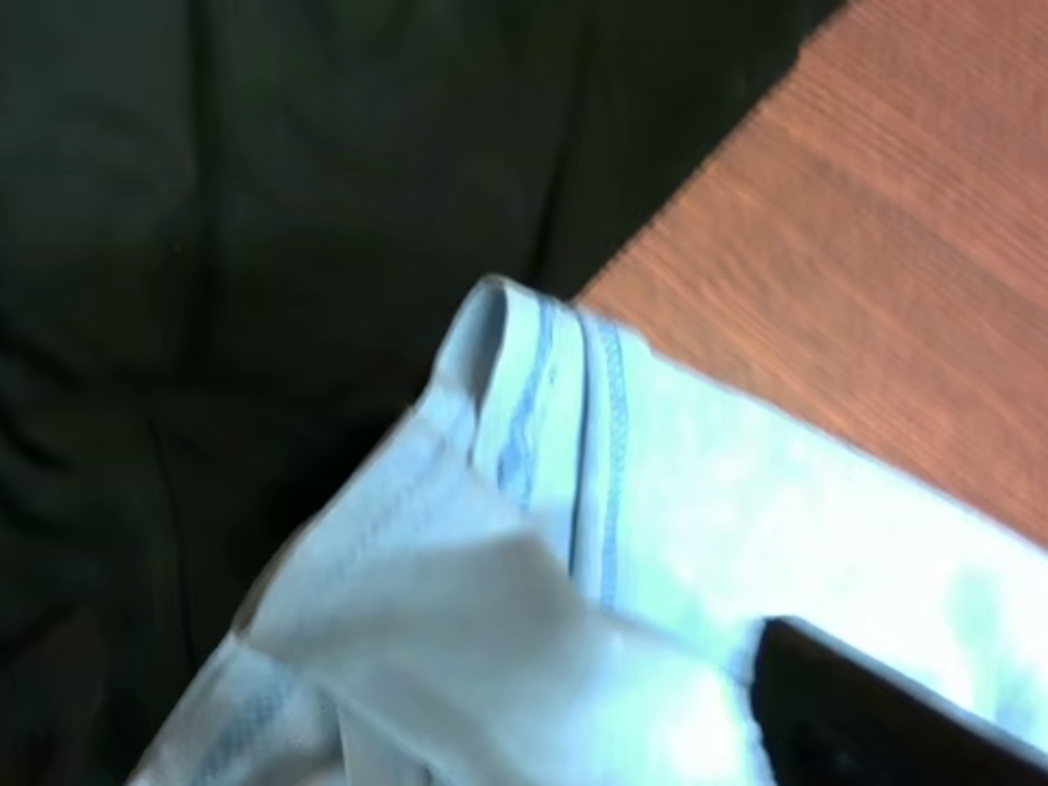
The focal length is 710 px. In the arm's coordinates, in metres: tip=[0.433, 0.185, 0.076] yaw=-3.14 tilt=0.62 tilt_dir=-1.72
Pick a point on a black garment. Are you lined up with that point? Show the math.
Black garment: at (125, 221)
Spot straight below the gripper: (395, 590)
Offset right in the picture ~ -0.064 m
Offset up in the picture ~ 0.082 m
Picture right, in the arm's axes = (cos(yaw), sin(yaw)) = (cos(-3.14), sin(-3.14)) = (-1.000, -0.002)
Picture up, in the arm's axes = (-sin(yaw), cos(yaw)) = (0.002, -1.000)
Move = offset right * picture right + offset up * picture up = -0.064 * (-1.000, -0.002) + 0.082 * (0.002, -1.000) = (0.064, -0.082) m
Target = tip + move = (0.433, 0.185) + (0.064, -0.082) = (0.497, 0.103) m
Length of the move = sqrt(0.064**2 + (-0.082)**2) = 0.104 m
Lined up (within 0.02 m)? 0.104 >= 0.02, so no
